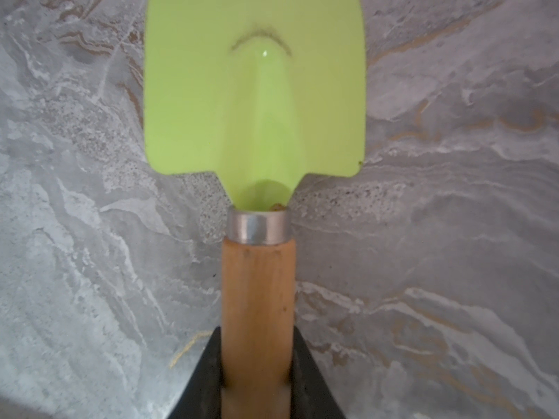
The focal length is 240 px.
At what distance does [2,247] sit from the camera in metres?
0.107

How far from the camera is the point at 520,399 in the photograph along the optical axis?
92 millimetres

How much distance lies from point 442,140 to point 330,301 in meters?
0.074

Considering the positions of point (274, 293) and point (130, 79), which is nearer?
point (274, 293)

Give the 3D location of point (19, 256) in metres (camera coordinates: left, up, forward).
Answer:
(0.132, -0.023, 0.107)

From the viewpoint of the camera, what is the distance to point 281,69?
71 millimetres

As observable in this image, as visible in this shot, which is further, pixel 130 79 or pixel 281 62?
pixel 130 79

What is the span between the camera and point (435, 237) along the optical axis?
9.6 centimetres

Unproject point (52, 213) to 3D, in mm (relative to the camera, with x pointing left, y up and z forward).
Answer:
(114, -2, 107)

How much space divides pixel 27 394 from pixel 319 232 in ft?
0.510

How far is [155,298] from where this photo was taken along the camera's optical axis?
0.101 m

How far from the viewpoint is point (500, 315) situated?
93mm

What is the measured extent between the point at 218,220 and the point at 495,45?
0.128 meters

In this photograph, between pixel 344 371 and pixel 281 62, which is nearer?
pixel 281 62

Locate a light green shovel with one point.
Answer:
(255, 109)

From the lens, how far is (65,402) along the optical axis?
0.101 meters

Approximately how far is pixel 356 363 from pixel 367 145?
0.081 metres

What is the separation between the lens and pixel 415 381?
93 millimetres
